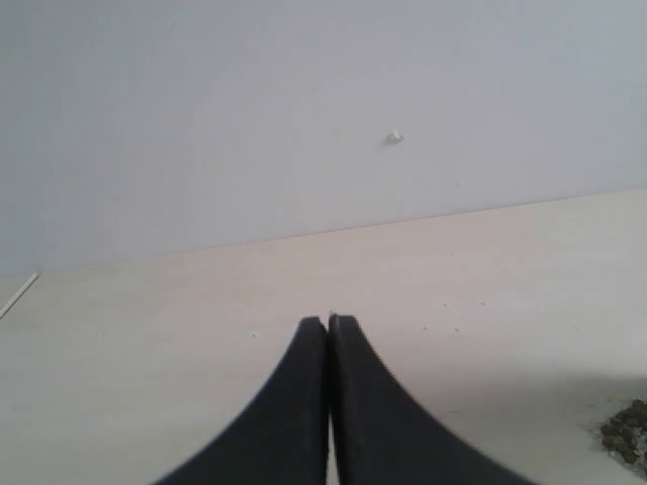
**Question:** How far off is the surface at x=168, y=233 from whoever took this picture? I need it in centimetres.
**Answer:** 70.4 centimetres

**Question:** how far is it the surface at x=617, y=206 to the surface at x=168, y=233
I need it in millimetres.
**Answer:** 616 millimetres

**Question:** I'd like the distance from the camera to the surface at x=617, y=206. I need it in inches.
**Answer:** 26.6 inches

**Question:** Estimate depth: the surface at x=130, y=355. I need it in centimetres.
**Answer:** 51.2 centimetres

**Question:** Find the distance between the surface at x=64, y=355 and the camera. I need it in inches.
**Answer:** 20.8 inches

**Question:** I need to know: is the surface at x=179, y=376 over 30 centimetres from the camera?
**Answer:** yes

